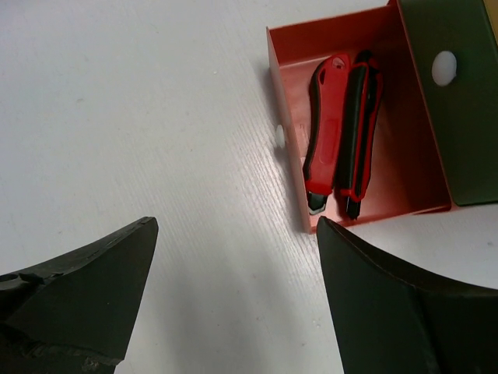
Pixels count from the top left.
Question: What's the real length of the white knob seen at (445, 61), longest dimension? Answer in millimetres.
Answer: about 22 millimetres

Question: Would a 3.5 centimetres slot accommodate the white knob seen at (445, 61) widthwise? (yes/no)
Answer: yes

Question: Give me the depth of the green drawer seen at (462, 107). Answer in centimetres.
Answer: about 19.6 centimetres

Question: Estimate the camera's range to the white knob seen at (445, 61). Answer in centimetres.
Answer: about 19.7 centimetres

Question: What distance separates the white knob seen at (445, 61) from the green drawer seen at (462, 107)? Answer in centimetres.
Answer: about 3.2 centimetres

